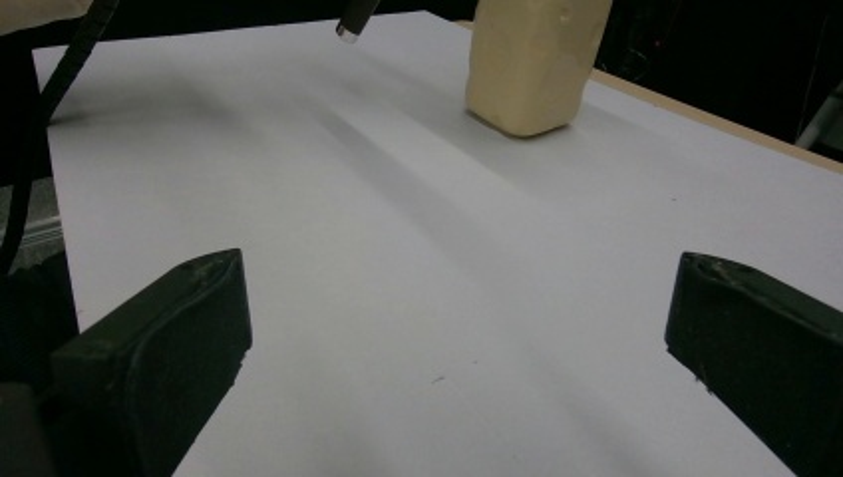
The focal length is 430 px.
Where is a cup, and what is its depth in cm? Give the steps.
Position in the image: (531, 64)
Endpoints: (471, 59), (589, 71)
Size in the image = sqrt((589 - 471)^2 + (71 - 59)^2) = 119 px
True size ≈ 9.7 cm
Depth = focal length * true size / size in the image = 430 * 9.7 / 119 = 35.1 cm
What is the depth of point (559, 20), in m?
0.303
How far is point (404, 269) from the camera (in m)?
0.237
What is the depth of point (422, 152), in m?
0.339
